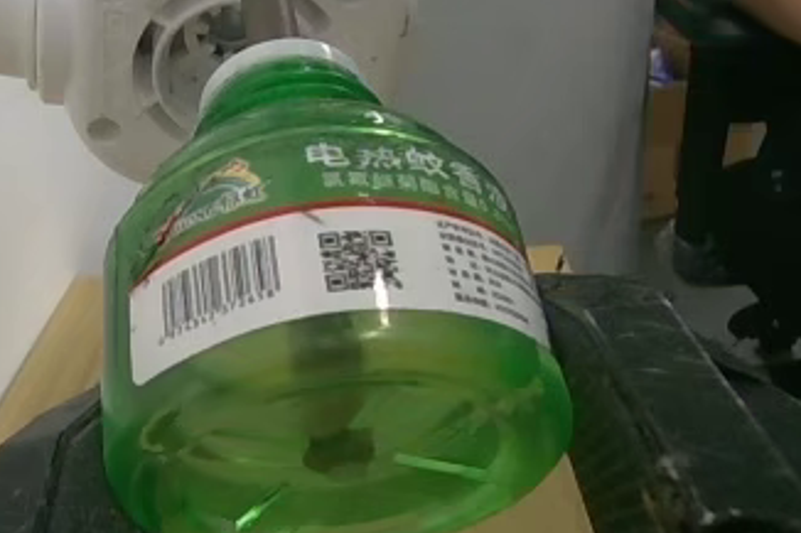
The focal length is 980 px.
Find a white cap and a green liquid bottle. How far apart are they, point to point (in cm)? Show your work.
White cap: at (278, 50), depth ≈ 10.5 cm
Green liquid bottle: at (335, 381), depth ≈ 7.2 cm
Difference in the image plane ≈ 3.4 cm
Depth difference = 10.5 - 7.2 = 3.3 cm
Total distance = √(difference in the image plane² + depth difference²) = √(3.4² + 3.3²) = 4.7 cm
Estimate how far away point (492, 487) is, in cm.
8.9
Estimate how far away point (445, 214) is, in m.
0.08
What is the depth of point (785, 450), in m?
0.07
